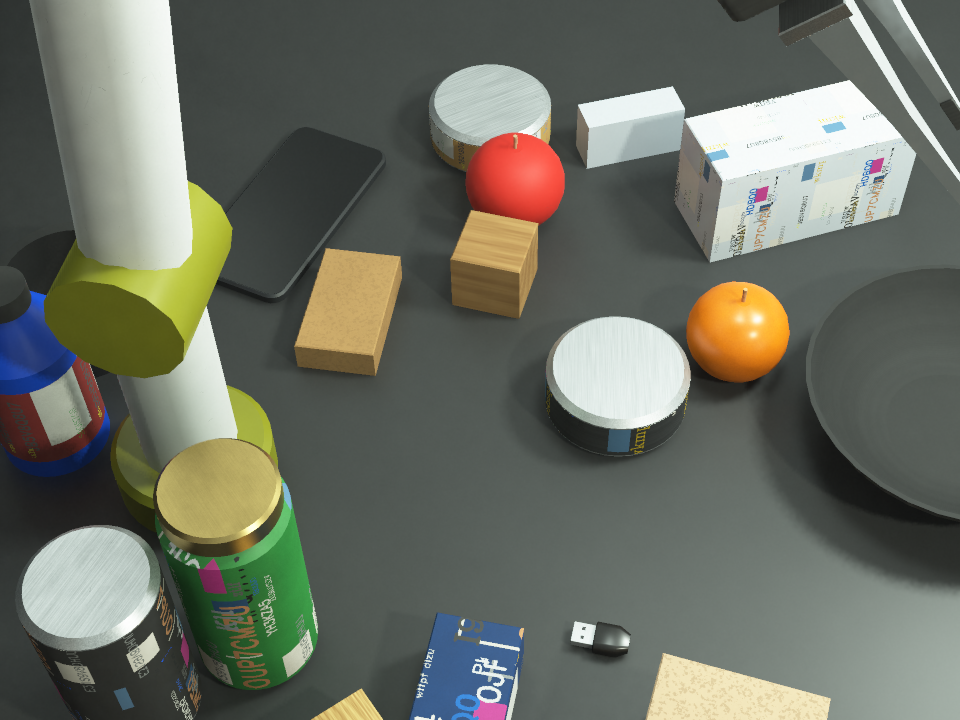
does the spot at pixel [957, 506] sit closer to the lens than the phone located at [295, 211] does
Reply YES or NO.
YES
Camera distance of the plug located at [601, 638]? Answer in a sentence.
Its depth is about 757 mm.
How far back from the lens is the can located at [616, 386]? Tell me briefly.
831 mm.
